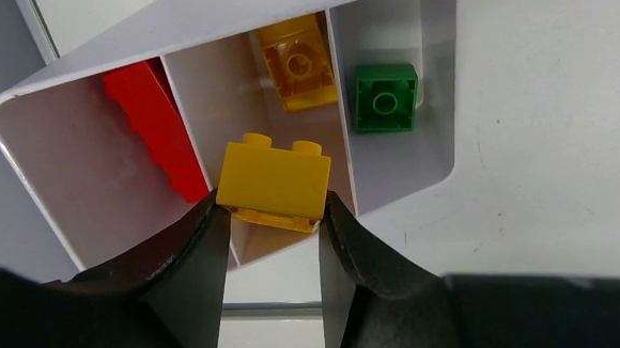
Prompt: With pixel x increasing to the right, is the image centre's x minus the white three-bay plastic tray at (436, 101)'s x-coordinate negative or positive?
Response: negative

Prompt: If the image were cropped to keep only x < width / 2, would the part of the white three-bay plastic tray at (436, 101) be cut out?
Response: yes

